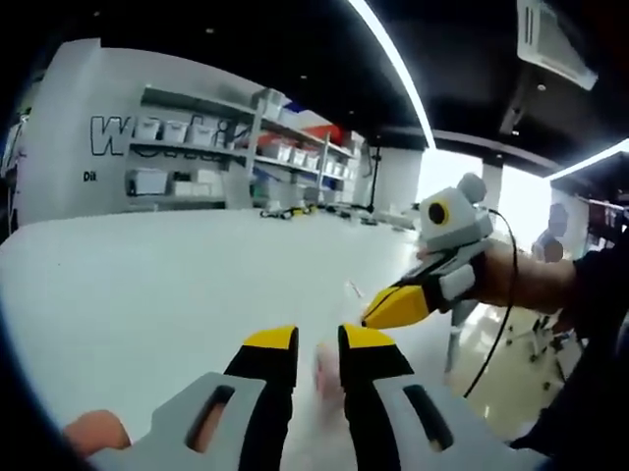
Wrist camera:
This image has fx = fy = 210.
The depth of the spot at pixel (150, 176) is 1.59 meters.
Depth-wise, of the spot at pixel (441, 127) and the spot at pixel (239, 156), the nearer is the spot at pixel (239, 156).
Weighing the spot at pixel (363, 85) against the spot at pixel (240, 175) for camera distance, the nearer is the spot at pixel (240, 175).
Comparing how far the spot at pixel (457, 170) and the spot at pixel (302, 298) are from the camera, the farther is the spot at pixel (457, 170).
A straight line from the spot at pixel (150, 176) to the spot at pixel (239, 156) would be 1.11 meters long.
